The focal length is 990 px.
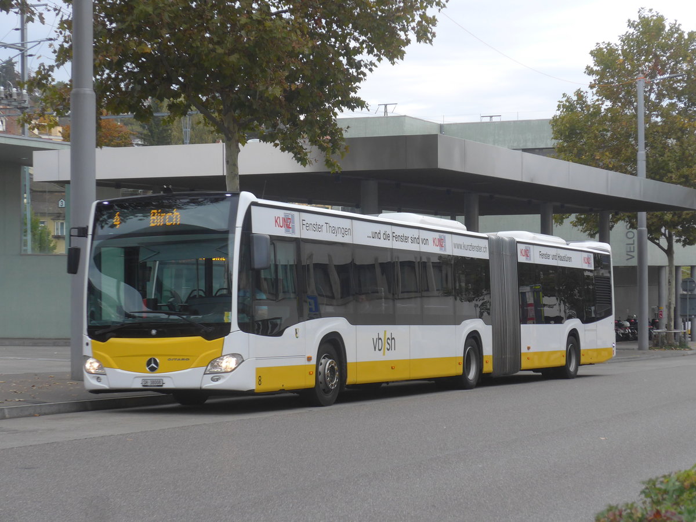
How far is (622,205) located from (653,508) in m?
32.4

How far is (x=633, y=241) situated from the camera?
165 ft

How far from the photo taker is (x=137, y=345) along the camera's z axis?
12.8 metres

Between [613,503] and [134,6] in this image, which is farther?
[134,6]

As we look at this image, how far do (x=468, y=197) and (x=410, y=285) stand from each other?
1472 centimetres

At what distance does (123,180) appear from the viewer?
87.4 ft

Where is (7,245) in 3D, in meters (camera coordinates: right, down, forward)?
(-11.92, -0.54, 34.78)

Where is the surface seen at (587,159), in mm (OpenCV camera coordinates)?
(9646, -4094, 39906)

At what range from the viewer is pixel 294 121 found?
61.3ft

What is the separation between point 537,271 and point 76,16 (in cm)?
1152

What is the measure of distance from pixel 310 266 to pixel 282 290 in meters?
0.85

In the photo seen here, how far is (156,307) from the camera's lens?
12773 millimetres

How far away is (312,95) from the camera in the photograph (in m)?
18.2

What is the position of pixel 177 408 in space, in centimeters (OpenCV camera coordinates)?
(-246, 212, 1430)

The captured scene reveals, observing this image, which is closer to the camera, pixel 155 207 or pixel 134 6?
pixel 155 207

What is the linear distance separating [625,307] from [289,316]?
4219 cm

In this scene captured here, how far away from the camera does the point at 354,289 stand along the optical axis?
49.8ft

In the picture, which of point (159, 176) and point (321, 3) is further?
point (159, 176)

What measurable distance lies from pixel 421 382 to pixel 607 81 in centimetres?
2221

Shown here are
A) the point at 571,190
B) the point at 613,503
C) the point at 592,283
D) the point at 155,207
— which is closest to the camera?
the point at 613,503

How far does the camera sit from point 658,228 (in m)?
41.1

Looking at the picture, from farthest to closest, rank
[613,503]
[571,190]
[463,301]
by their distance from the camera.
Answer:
[571,190] > [463,301] > [613,503]

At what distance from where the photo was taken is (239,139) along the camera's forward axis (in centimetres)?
1897
